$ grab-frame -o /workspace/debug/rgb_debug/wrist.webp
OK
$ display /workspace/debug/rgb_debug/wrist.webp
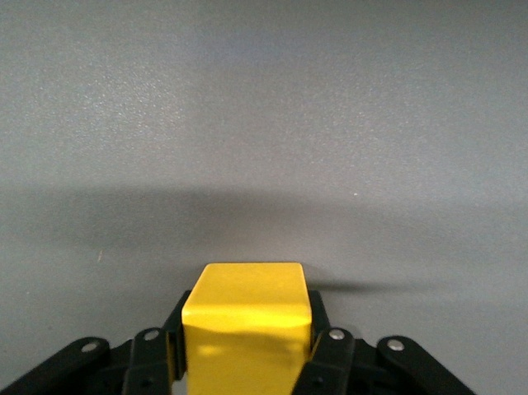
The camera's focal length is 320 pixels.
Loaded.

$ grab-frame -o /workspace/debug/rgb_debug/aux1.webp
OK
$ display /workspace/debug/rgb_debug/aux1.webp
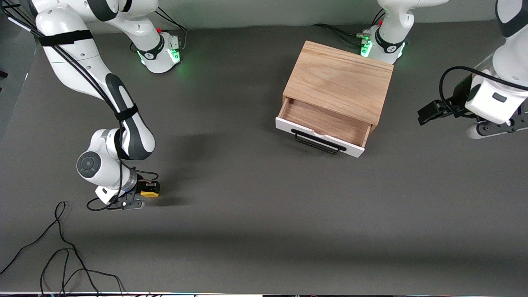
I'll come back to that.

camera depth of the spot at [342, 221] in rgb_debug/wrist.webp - 166 millimeters
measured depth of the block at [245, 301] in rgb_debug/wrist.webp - 126 millimeters
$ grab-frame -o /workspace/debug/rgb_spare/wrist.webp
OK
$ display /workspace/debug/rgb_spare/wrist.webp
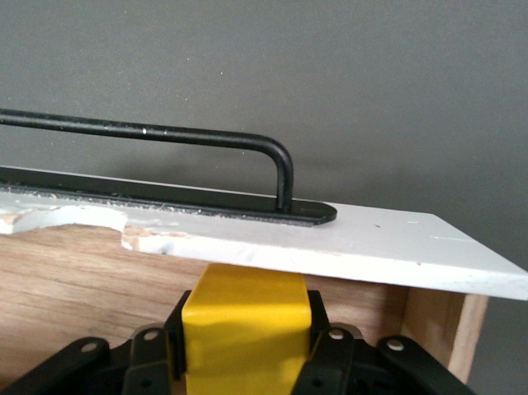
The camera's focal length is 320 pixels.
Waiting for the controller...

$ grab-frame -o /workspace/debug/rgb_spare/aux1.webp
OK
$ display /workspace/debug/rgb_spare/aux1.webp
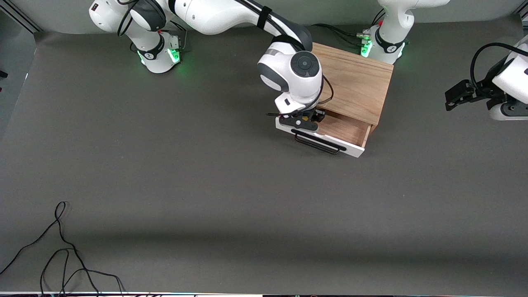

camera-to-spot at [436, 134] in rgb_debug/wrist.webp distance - 159 millimeters
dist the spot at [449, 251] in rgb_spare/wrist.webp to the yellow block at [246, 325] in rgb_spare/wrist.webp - 83 millimeters
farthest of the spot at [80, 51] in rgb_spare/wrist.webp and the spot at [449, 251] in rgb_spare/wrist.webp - The spot at [80, 51] in rgb_spare/wrist.webp
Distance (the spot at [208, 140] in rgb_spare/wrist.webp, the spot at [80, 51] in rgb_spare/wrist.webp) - 222 millimeters
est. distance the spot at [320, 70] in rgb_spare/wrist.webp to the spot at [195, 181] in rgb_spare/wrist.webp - 148 millimeters
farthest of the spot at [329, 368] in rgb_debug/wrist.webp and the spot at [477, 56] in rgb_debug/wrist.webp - The spot at [477, 56] in rgb_debug/wrist.webp
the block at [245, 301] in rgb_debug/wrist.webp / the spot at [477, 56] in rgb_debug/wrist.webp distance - 159 millimeters
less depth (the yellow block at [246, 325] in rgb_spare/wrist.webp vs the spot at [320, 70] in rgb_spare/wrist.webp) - The yellow block at [246, 325] in rgb_spare/wrist.webp
